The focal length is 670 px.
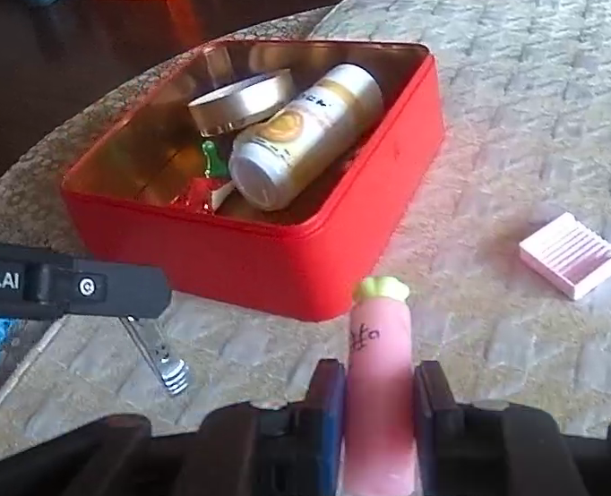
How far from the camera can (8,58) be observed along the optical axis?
90.59 inches

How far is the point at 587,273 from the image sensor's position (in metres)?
0.305

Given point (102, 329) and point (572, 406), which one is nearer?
point (572, 406)

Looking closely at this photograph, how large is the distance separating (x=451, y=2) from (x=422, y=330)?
1.152 ft

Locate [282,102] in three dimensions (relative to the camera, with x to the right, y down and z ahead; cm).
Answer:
(-1.6, -9.5, 43.4)

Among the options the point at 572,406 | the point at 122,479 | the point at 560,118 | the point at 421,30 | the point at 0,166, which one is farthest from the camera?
the point at 0,166

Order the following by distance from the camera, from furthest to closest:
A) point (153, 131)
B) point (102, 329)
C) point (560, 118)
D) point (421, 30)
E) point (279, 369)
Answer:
point (421, 30) → point (153, 131) → point (560, 118) → point (102, 329) → point (279, 369)

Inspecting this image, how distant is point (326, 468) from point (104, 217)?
29.5cm

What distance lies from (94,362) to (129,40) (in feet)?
6.157

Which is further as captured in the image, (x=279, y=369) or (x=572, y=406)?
(x=279, y=369)

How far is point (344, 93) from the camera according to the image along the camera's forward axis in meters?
0.401

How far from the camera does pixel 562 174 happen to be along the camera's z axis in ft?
1.219

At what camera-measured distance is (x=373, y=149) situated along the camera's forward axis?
334 millimetres

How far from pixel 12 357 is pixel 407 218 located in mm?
251

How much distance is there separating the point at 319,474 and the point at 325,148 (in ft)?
1.015

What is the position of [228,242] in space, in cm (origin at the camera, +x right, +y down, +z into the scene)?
(-3.7, -0.3, 31.9)

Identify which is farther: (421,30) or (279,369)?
(421,30)

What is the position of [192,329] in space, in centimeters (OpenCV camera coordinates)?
(-6.1, 4.4, 35.3)

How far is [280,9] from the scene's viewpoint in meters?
1.883

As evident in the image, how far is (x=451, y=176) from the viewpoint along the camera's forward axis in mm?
395

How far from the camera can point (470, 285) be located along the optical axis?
32.8cm

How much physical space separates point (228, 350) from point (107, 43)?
6.491ft

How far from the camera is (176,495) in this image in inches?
2.84
